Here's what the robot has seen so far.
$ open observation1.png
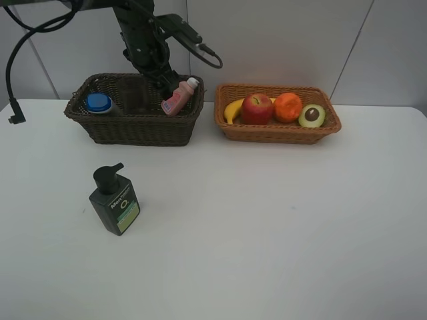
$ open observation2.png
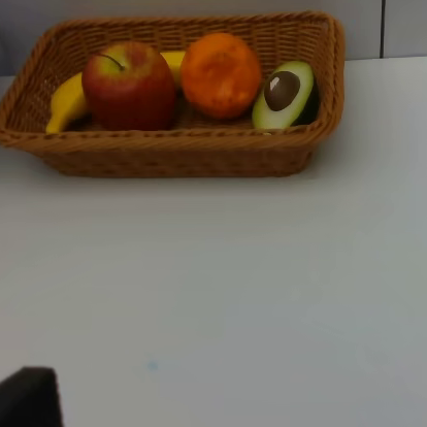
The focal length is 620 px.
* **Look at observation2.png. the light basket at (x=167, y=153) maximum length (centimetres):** 29
